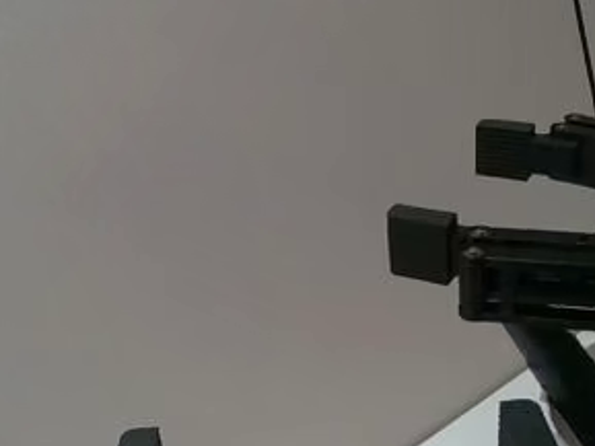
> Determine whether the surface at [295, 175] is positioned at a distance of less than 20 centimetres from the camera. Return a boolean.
false
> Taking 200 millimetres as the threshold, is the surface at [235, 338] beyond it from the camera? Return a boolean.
true
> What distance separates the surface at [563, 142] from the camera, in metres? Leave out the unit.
0.251
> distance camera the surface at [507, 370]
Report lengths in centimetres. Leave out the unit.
46.0
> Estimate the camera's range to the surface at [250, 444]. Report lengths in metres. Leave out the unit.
0.377
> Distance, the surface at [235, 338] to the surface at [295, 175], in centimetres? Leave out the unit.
7.7
